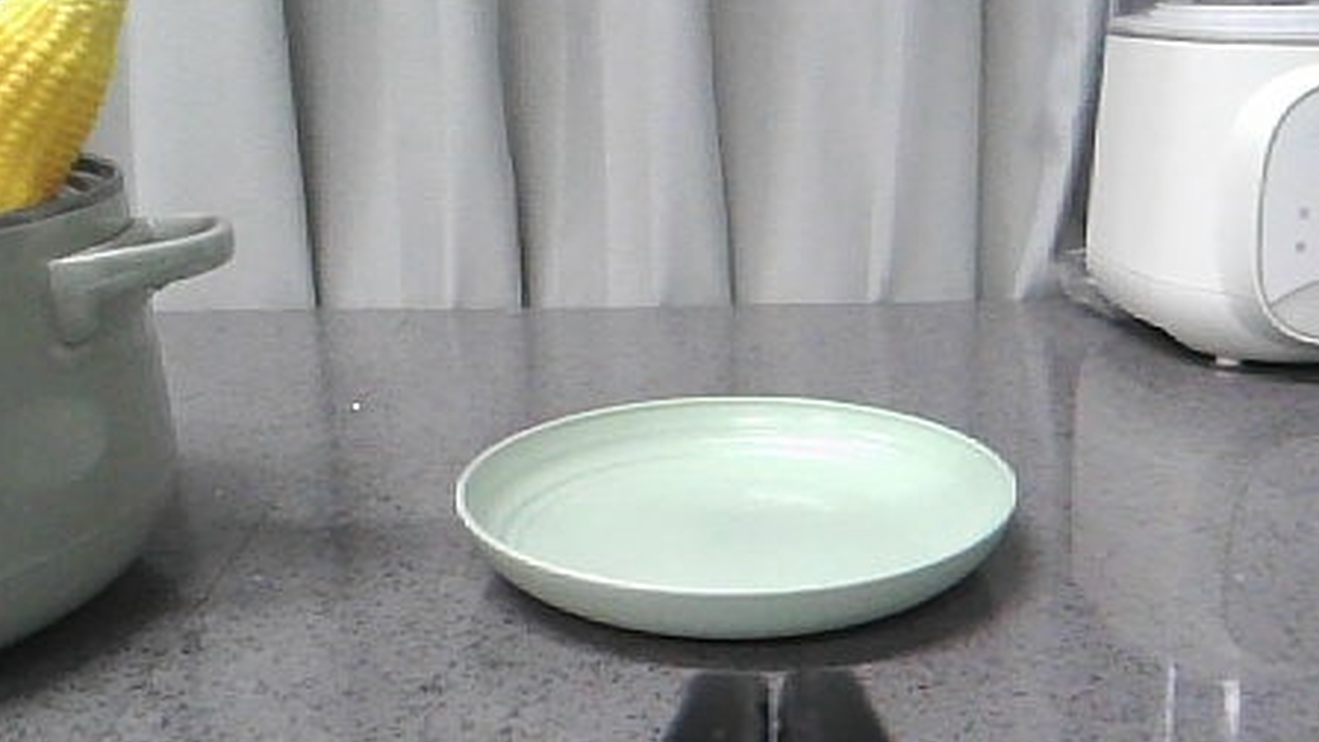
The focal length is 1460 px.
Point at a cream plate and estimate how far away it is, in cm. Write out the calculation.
Position in the image: (708, 516)
Endpoints: (463, 518), (1008, 518)
Apparent size = 1008 - 463 = 545 px
Real size ≈ 18.2 cm
Depth = focal length * real size / apparent size = 1460 * 18.2 / 545 = 48.8 cm
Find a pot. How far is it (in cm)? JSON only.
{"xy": [1, 398], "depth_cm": 39.8}
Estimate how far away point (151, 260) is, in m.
0.419
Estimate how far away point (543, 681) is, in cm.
42.6
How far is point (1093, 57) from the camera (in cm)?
84.8
